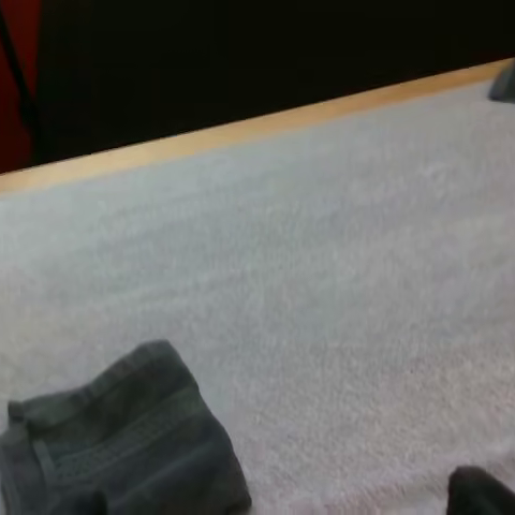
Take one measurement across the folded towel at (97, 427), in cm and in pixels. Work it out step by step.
Actual size ≈ 16.6 cm
Endpoints: (8, 427), (222, 427)
Size in the image = 222 - 8 = 214 px
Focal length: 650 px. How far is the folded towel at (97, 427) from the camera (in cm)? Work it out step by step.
Distance from the camera = focal length · actual size / size in the image = 650 · 16.6 / 214 = 50.4 cm
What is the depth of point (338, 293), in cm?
56.7
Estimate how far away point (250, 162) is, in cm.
75.6
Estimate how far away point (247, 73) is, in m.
1.110
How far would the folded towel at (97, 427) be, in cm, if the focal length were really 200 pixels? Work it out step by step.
Distance from the camera = focal length · actual size / size in the image = 200 · 16.6 / 214 = 15.5 cm
